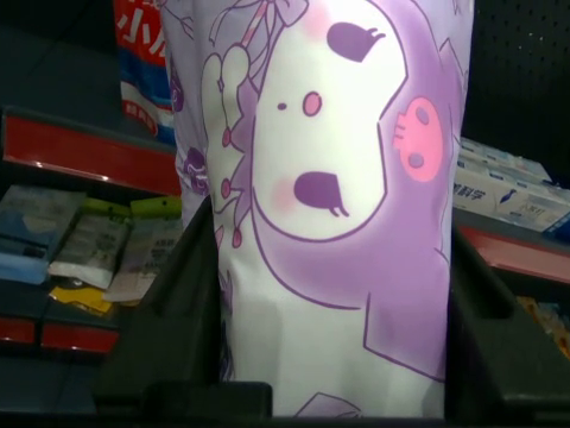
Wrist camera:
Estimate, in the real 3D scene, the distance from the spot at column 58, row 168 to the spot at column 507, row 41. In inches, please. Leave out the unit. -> 29
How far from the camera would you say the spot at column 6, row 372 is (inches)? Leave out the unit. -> 33
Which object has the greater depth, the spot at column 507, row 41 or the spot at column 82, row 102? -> spot at column 507, row 41
